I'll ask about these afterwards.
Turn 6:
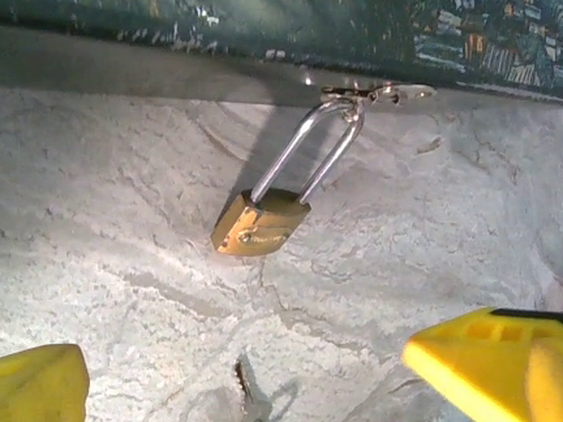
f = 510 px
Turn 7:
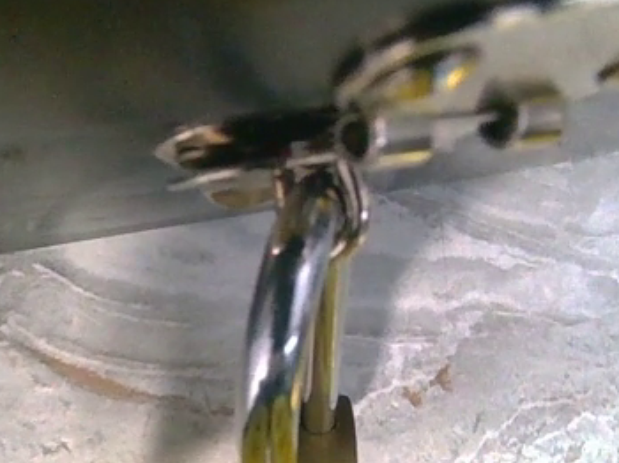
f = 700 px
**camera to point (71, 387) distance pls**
Approx. 3.7in

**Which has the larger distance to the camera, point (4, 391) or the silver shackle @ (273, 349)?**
Point (4, 391)

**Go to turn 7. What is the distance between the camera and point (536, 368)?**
Approx. 5.7in

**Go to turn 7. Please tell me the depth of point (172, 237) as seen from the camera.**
Approx. 4.2in

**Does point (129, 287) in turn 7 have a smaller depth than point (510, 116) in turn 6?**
Yes

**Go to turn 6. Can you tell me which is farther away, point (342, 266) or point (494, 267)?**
Point (494, 267)

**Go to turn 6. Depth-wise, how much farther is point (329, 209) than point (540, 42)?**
Approx. 2.3in

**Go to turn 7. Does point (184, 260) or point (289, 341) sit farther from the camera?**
Point (184, 260)

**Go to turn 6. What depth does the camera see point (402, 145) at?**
Approx. 10.8in

